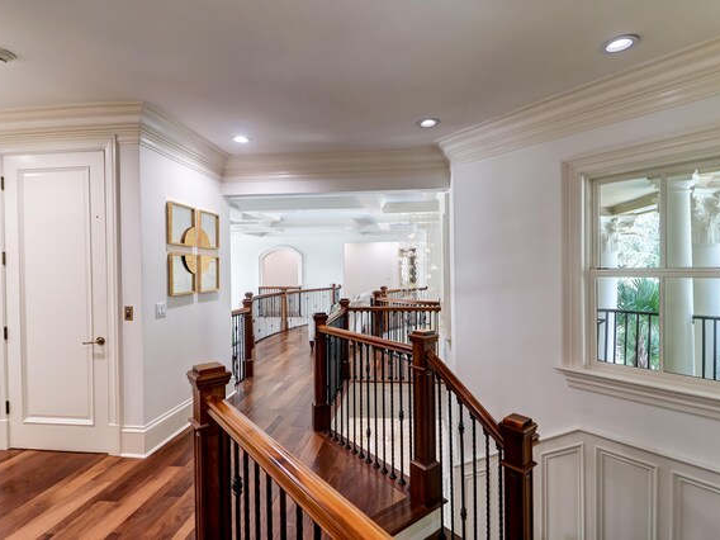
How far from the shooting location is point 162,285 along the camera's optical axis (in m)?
2.92

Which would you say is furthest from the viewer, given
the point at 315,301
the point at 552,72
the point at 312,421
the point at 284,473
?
the point at 315,301

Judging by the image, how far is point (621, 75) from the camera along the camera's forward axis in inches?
86.1

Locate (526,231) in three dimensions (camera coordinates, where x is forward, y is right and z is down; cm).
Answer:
(282, 130, -30)

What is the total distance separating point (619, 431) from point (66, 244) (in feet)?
13.3

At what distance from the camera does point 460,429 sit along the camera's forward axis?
2127 millimetres

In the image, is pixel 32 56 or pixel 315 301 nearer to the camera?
pixel 32 56

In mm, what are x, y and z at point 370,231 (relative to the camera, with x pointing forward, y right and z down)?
(9894, 302, -1045)

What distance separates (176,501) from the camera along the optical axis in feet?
7.24

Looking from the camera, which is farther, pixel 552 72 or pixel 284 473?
pixel 552 72

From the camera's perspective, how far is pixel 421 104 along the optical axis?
264 centimetres

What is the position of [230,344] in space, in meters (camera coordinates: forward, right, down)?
(4.02, -1.41, 0.80)

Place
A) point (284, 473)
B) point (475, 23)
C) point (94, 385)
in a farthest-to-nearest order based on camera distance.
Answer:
point (94, 385) → point (475, 23) → point (284, 473)

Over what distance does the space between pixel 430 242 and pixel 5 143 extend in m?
4.45

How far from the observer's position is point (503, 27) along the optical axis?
1789 mm

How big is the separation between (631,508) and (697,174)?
7.05ft

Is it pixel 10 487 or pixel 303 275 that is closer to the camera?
pixel 10 487

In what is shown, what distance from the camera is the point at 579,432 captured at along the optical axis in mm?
2529

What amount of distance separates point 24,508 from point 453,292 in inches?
129

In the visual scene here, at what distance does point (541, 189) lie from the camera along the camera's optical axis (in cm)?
274

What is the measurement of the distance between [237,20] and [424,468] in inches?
103

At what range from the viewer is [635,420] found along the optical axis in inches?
90.3

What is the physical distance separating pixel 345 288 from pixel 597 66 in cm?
876
